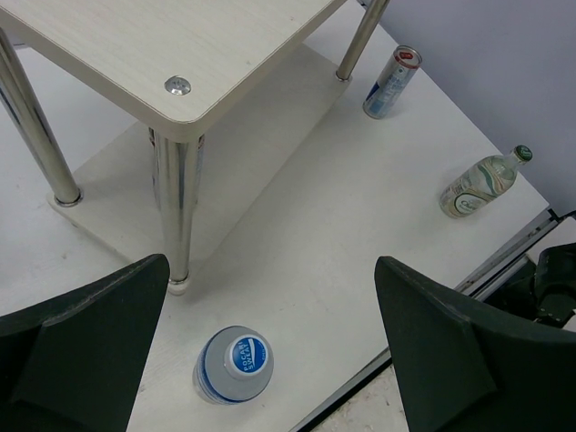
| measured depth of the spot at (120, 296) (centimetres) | 10.6 |
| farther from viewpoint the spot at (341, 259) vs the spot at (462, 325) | spot at (341, 259) |
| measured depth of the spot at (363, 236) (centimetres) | 57.5 |
